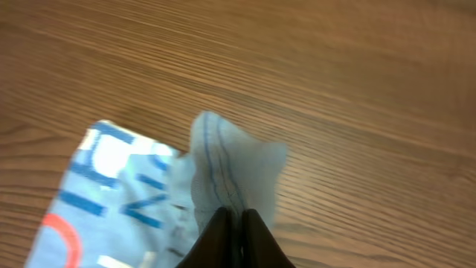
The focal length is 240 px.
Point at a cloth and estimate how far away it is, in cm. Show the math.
Pixel: (141, 196)
Edges: (60, 189), (274, 189)
Size in the image = 274 - 60 = 214 px
Physical size ~ 16.4 cm
Distance from the camera = focal length * physical size / size in the image = 240 * 16.4 / 214 = 18.4 cm
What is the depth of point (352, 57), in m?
0.229
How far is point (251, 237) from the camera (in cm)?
6.8
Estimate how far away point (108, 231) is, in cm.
16.4
